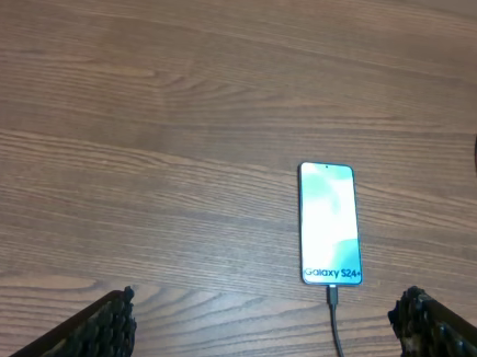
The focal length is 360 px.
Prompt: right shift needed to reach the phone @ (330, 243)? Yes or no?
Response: yes

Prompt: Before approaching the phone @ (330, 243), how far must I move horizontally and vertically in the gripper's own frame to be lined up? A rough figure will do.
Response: 0.10 m to the right; 0.19 m down.

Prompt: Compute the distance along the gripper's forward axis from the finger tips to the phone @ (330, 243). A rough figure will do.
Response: Approx. 0.30 m.

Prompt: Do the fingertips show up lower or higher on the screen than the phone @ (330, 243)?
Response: Lower.

